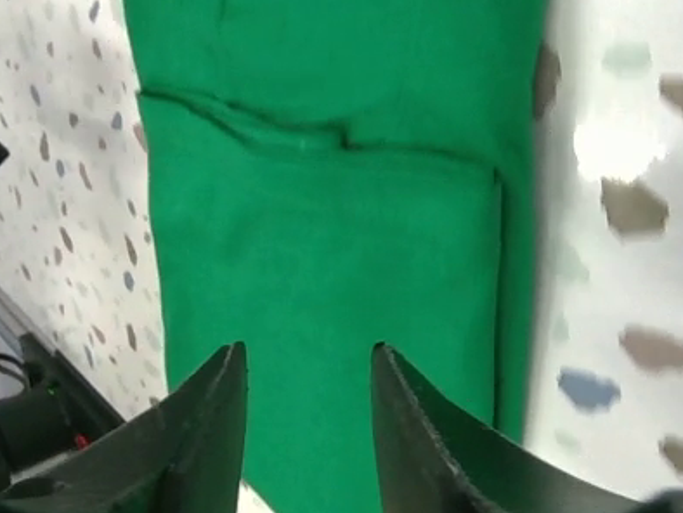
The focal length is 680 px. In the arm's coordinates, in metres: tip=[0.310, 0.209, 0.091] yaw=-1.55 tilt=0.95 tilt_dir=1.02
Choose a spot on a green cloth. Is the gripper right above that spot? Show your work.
Green cloth: pixel (337, 7)
Going straight down, the gripper lands at: (496, 274)
Offset right in the image ≈ -0.067 m
Offset up in the image ≈ 0.067 m
Image right, in the arm's axes = (cos(yaw), sin(yaw)) = (cos(-1.55), sin(-1.55)) = (0.021, -1.000)
Image up, in the arm's axes = (-sin(yaw), cos(yaw)) = (1.000, 0.021)
Move = offset right * image right + offset up * image up = -0.067 * (0.021, -1.000) + 0.067 * (1.000, 0.021) = (0.066, 0.068) m
Target = tip + move = (0.310, 0.209) + (0.066, 0.068) = (0.376, 0.277) m
Distance to move = sqrt(0.066^2 + 0.068^2) = 0.095 m
Lined up (within 0.02 m)? 0.095 >= 0.02, so no
